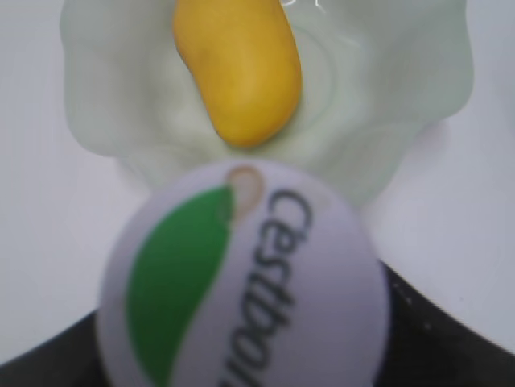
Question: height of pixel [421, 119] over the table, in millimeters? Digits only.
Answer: 45

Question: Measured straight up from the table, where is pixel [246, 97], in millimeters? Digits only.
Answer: 43

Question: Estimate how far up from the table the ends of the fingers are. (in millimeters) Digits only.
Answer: 83

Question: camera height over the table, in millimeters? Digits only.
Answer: 208

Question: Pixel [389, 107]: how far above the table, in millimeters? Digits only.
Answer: 29

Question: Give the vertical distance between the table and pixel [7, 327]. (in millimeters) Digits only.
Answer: 0

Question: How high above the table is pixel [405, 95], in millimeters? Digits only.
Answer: 35

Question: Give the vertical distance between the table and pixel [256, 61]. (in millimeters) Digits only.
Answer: 49

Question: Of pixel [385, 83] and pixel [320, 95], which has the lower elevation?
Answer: pixel [320, 95]

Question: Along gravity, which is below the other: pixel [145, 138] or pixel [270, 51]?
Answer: pixel [145, 138]

